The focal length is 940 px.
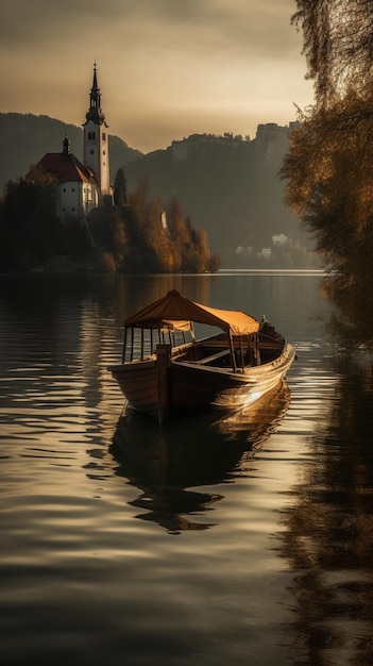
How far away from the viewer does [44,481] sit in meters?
15.9

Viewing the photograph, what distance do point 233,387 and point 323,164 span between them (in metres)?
6.58

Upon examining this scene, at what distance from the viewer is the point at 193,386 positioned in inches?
942

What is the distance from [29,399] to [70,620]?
1702 centimetres

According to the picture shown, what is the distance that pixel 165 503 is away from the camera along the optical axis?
14781 mm

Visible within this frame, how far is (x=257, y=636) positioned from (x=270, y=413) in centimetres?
1632

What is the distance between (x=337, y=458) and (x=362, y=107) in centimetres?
986

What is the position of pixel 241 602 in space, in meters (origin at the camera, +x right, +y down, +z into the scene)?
(0.60, 2.92, 10.12)

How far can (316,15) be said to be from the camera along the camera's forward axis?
913 inches

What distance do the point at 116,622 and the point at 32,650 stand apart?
1.00 meters

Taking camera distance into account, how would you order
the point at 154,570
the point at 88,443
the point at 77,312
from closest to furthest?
1. the point at 154,570
2. the point at 88,443
3. the point at 77,312

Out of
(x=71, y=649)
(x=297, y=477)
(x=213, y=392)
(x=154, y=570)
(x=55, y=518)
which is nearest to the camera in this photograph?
(x=71, y=649)

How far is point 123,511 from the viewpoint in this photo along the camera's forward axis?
552 inches

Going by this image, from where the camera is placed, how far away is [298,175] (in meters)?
26.6

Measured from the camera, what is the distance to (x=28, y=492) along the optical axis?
1514 cm

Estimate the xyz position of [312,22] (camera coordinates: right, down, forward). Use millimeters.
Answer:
(3145, -7703, 23266)

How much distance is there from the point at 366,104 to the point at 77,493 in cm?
1383

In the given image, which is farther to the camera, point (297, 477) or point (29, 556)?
point (297, 477)

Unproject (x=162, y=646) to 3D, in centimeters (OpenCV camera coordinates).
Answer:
(-23, 301, 899)

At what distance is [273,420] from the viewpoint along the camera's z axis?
78.7ft

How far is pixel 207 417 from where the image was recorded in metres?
24.6

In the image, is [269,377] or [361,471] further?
[269,377]
